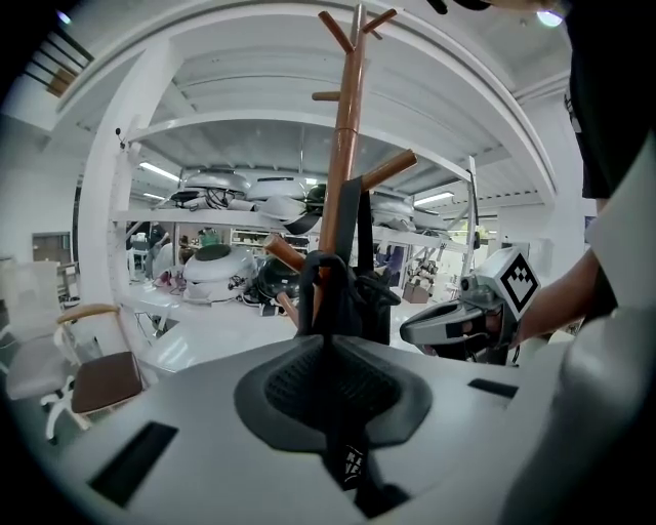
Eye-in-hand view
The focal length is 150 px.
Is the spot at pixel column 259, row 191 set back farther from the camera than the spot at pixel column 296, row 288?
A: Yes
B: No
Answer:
B
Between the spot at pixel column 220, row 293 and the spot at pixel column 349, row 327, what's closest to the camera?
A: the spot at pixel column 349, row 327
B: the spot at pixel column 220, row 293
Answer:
A
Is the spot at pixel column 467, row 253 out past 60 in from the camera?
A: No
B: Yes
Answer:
A
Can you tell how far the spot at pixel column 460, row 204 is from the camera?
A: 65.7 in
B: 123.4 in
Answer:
B
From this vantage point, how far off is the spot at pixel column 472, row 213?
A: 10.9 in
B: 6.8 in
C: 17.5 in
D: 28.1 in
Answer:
D
